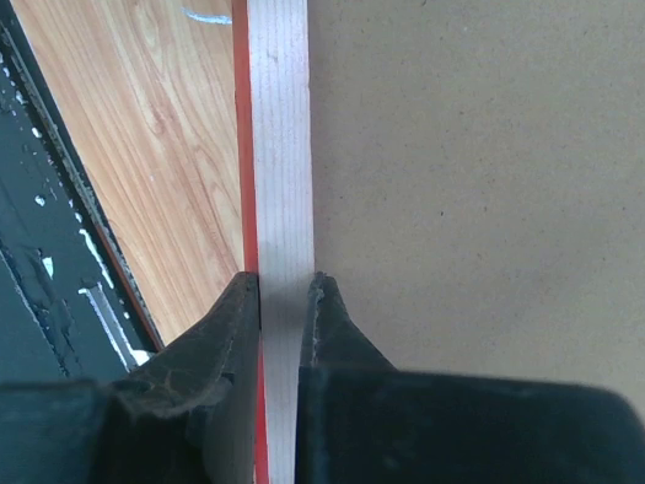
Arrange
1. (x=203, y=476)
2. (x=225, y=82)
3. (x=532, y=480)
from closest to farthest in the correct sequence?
(x=532, y=480)
(x=203, y=476)
(x=225, y=82)

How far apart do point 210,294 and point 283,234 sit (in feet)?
0.66

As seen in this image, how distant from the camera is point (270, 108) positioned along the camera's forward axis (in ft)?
0.43

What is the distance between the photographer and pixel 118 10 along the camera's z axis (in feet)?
0.98

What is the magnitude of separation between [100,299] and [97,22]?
0.567 feet

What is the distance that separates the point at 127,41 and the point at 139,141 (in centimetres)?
5.9

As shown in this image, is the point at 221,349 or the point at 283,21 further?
the point at 283,21

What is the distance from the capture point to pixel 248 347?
11.1cm

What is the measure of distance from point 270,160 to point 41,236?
0.869 feet

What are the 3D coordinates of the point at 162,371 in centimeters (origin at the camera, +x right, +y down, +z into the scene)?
(-2.4, 2.0, 8.0)

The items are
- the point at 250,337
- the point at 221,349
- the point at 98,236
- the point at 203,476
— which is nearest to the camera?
the point at 203,476

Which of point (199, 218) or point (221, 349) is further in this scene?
point (199, 218)

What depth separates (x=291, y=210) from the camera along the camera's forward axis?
14.0 cm

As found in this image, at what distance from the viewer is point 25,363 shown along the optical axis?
13.92 inches

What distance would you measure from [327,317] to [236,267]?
22.3cm

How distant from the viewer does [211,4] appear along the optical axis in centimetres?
29.2

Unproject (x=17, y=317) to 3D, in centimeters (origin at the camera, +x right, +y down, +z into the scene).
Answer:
(-20.6, 5.1, 34.7)

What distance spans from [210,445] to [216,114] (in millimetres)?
261

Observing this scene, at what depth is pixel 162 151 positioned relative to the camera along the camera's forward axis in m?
0.31

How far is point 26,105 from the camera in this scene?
31.9 cm

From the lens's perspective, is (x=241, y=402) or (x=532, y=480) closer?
(x=532, y=480)

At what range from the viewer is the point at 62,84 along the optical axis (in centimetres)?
31.3

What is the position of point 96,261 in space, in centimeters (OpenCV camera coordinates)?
(-14.7, 1.2, 33.6)
